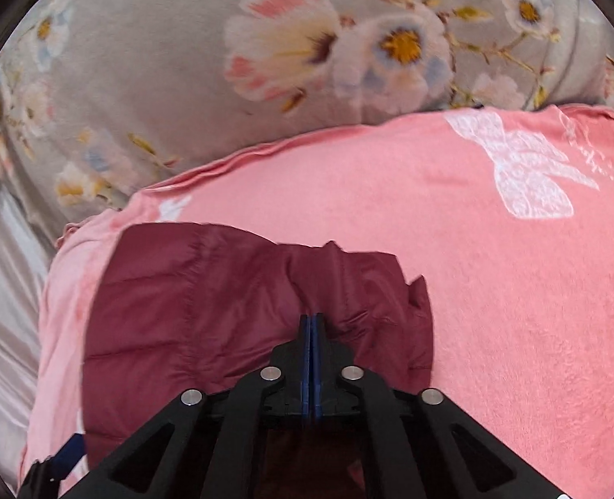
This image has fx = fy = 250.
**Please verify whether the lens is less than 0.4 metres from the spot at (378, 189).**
yes

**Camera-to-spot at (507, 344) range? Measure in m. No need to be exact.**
approximately 0.13 metres

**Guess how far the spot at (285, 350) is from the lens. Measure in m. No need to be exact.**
approximately 0.09 metres

